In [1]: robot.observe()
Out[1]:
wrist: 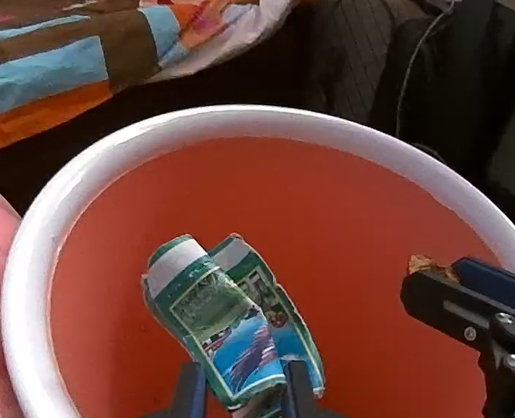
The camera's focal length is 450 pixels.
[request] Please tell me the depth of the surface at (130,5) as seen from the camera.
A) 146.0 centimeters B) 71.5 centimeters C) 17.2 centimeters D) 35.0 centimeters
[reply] B
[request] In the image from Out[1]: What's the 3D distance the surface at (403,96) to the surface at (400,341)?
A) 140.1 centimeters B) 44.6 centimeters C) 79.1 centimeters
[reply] B
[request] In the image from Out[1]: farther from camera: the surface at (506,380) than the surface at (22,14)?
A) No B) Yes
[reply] A
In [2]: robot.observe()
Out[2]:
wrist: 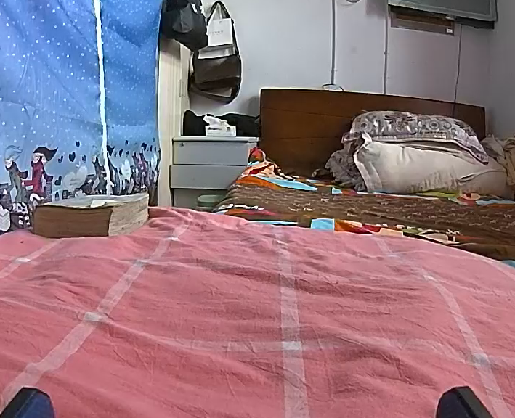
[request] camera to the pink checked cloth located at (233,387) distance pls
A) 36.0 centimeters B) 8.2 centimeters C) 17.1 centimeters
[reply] C
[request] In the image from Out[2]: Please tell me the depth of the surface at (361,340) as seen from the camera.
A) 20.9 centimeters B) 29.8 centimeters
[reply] A
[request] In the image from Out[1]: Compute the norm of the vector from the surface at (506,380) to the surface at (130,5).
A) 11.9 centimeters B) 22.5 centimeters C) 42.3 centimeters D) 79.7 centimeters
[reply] D
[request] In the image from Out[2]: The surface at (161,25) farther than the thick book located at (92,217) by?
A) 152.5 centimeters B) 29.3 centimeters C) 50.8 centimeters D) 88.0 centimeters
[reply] A
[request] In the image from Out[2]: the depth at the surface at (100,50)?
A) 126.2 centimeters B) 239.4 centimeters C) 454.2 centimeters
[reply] A
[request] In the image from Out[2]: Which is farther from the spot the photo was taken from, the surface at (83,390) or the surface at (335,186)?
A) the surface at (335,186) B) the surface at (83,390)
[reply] A
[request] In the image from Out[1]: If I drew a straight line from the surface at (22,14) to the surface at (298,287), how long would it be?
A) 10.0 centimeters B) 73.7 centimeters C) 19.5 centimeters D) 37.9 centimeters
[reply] B
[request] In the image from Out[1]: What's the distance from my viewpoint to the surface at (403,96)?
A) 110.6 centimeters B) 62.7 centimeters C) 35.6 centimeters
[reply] B
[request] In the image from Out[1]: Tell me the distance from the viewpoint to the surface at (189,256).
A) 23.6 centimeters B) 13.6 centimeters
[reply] B
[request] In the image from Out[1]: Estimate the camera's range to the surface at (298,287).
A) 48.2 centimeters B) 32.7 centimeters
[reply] B
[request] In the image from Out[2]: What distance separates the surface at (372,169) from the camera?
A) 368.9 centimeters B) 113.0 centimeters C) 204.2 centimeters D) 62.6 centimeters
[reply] C
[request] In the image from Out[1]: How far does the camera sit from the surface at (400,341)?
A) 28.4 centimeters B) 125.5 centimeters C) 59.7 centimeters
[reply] A
